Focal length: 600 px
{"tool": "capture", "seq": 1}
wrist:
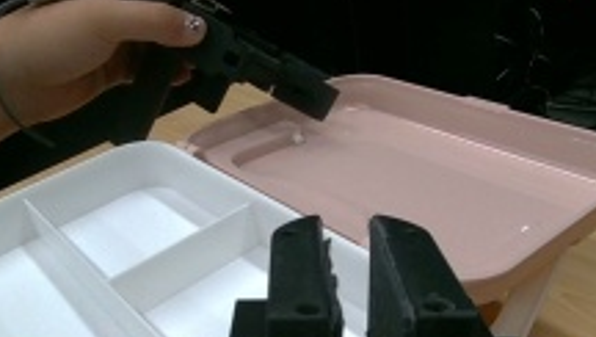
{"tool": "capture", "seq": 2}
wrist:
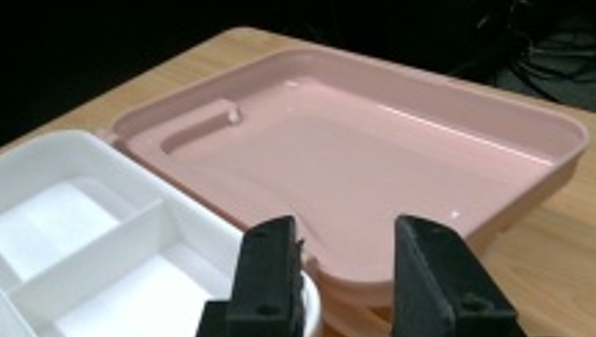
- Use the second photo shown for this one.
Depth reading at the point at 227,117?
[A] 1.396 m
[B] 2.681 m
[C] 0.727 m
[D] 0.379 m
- [D] 0.379 m
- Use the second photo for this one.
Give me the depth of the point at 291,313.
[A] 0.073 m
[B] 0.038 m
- [A] 0.073 m
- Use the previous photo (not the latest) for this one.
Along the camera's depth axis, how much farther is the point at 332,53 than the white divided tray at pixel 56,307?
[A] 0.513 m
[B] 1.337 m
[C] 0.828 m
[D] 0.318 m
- [B] 1.337 m
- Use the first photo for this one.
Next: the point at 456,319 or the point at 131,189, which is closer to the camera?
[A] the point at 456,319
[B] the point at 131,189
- [A] the point at 456,319
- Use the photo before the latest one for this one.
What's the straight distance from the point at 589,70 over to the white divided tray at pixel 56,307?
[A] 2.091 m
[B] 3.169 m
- [A] 2.091 m
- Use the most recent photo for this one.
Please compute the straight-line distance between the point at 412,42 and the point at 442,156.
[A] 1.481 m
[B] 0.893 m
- [A] 1.481 m
